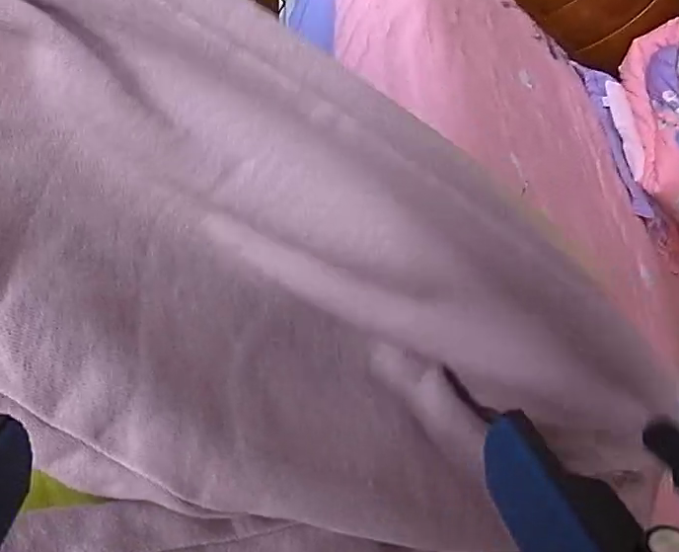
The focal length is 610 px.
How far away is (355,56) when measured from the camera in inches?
31.37

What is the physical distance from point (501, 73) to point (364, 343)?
0.847 m

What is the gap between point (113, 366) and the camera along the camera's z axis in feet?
0.547

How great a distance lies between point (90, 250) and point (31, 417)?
6.0cm

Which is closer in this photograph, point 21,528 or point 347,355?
point 21,528

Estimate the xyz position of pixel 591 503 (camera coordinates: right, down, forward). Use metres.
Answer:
(0.041, 0.036, 0.087)

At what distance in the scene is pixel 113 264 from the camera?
0.624 feet

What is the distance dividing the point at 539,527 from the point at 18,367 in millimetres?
138

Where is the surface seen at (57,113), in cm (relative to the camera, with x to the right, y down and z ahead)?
(-9.6, -5.6, 18.8)

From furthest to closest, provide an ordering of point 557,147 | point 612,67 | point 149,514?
point 612,67 → point 557,147 → point 149,514

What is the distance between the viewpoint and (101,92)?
0.632 feet

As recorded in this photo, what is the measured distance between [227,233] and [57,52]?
0.297ft

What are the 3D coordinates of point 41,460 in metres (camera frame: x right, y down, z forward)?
(-0.085, 0.055, 0.155)

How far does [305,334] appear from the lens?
9.26 inches

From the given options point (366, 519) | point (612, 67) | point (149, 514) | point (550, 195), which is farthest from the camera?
point (612, 67)

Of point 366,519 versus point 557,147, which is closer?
point 366,519

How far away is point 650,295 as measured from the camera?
117.6 cm

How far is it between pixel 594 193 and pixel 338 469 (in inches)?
41.66

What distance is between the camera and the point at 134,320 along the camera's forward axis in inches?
7.21

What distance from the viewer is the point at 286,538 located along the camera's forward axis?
210 mm

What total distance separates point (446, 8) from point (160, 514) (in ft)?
2.926

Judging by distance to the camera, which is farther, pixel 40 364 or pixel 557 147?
pixel 557 147

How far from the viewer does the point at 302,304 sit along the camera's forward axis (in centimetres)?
23.7
